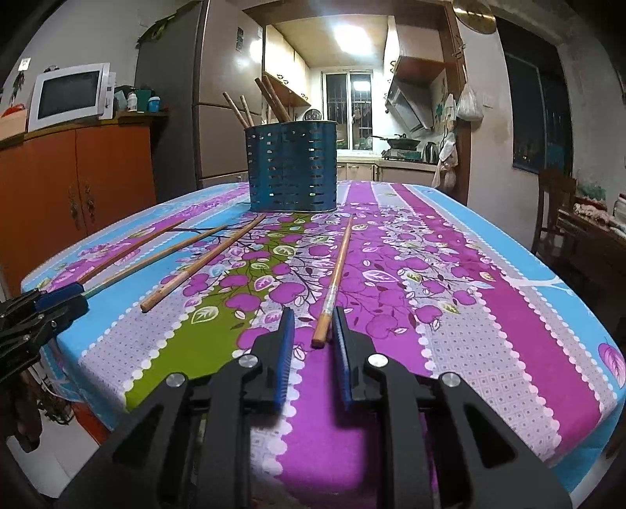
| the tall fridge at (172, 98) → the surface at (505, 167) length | 78 in |
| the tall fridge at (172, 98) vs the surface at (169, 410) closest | the surface at (169, 410) |
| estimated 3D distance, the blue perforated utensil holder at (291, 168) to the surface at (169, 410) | 13 in |
